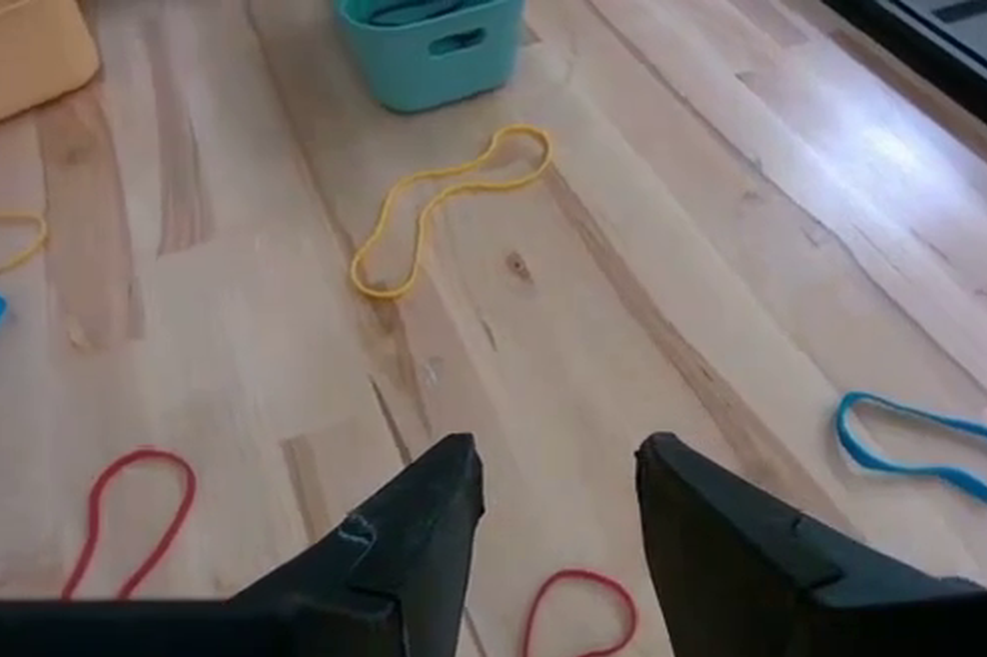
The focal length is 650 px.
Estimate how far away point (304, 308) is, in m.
0.30
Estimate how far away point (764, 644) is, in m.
0.07
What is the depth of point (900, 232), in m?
0.32
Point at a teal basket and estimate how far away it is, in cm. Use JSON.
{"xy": [432, 60], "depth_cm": 34.5}
